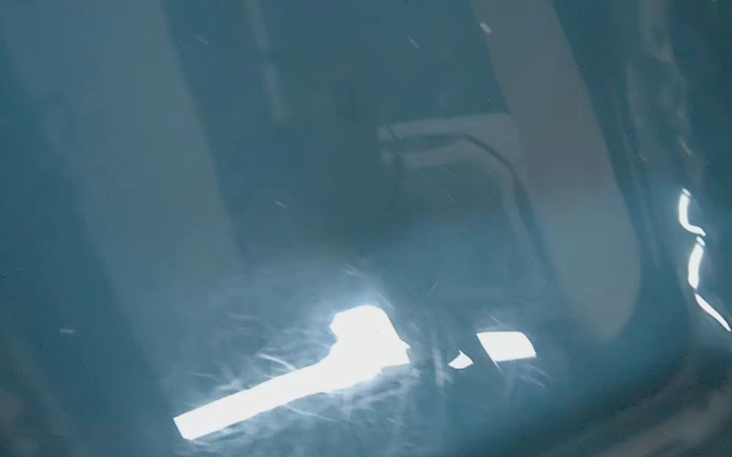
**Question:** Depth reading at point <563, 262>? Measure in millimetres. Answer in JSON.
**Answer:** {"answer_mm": 158}

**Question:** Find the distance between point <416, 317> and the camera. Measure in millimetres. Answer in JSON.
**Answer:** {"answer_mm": 164}

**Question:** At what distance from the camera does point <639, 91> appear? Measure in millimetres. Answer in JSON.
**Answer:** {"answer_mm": 144}

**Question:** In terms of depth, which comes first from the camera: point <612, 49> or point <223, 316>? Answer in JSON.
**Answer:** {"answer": "point <612, 49>"}

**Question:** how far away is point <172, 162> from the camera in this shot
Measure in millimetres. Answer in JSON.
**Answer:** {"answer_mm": 154}

